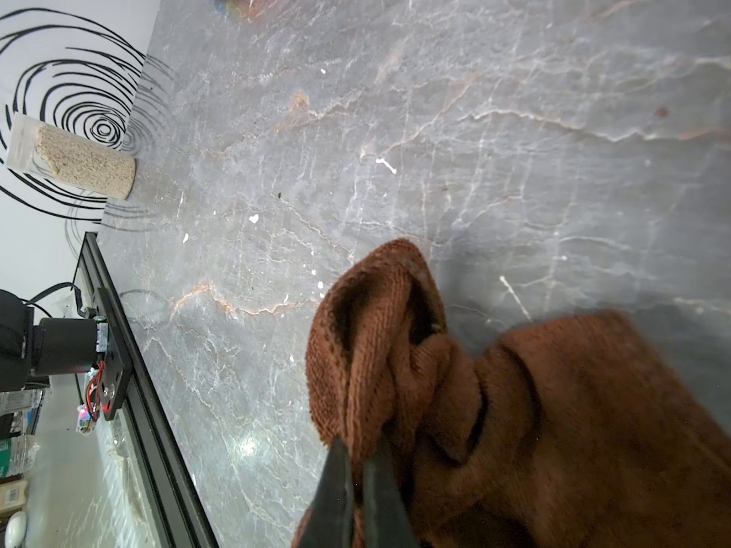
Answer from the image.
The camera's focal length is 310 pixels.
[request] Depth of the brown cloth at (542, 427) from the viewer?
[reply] About 9.1cm.
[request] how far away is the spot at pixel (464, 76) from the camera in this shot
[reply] Approximately 13.7cm.
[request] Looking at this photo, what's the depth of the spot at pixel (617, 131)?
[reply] Somewhere near 10.1cm.
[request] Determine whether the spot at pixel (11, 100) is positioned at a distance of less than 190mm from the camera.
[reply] No.
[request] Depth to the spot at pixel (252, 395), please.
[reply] I'd estimate 19.8cm.
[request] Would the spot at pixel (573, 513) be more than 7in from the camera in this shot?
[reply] No.
